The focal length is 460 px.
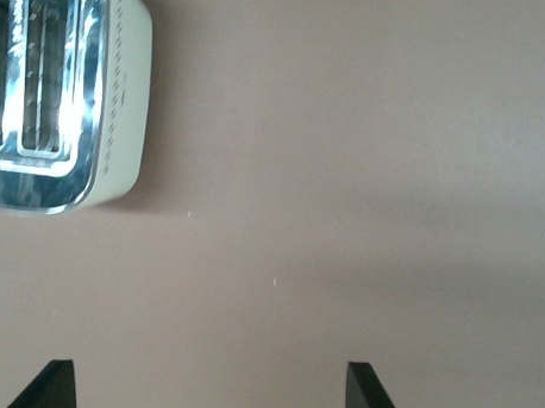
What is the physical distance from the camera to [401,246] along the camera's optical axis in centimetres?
59.1

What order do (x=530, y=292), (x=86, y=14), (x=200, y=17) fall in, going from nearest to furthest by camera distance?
(x=86, y=14) < (x=200, y=17) < (x=530, y=292)

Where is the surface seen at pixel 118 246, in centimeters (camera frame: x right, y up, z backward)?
(-20.0, -5.5, -58.3)

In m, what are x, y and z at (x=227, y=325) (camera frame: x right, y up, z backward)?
(-0.059, -0.158, -0.596)

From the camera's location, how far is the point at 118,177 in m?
0.478

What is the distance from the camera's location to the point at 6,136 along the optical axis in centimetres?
40.3

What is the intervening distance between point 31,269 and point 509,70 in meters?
0.650

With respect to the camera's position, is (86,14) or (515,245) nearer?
(86,14)

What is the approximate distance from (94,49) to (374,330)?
1.514 feet

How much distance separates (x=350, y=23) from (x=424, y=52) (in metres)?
0.096

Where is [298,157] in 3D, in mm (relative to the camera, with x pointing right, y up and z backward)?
(31, 57, -578)

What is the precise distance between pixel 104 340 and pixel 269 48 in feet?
1.420

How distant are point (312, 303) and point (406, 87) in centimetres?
29.2

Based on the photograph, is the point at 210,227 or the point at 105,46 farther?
the point at 210,227

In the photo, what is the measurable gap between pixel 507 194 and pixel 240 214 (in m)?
0.330

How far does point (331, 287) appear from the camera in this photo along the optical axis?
1.948ft

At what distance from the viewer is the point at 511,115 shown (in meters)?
0.579

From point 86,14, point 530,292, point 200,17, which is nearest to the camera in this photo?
point 86,14

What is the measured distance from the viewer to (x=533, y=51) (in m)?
0.573

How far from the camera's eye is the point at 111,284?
23.15 inches

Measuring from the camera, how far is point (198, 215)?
1.909 feet

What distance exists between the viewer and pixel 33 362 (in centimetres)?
59.5

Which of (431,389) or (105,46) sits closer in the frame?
(105,46)
